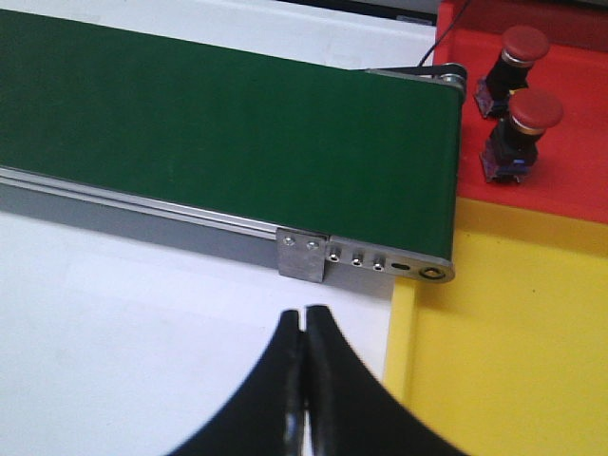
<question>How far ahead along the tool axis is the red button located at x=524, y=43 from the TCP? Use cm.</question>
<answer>Roughly 31.0 centimetres.</answer>
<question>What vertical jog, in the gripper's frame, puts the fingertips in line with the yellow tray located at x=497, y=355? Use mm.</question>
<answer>The gripper should go 132 millimetres down.</answer>
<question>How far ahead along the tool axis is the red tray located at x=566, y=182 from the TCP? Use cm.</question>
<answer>Roughly 29.0 centimetres.</answer>
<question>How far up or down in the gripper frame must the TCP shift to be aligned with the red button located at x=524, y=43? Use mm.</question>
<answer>Shift 69 millimetres up.</answer>
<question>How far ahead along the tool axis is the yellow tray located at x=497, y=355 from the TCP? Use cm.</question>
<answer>Roughly 17.4 centimetres.</answer>
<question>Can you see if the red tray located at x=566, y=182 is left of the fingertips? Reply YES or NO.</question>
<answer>NO</answer>
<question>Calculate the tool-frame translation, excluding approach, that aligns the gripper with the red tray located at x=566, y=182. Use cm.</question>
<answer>Move 22.1 centimetres to the right and 4.3 centimetres down.</answer>
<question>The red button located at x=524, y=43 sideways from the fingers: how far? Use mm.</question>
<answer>Estimate: 176 millimetres to the right.</answer>
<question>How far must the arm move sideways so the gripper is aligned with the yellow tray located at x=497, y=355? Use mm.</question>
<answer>Close to 131 millimetres to the right.</answer>
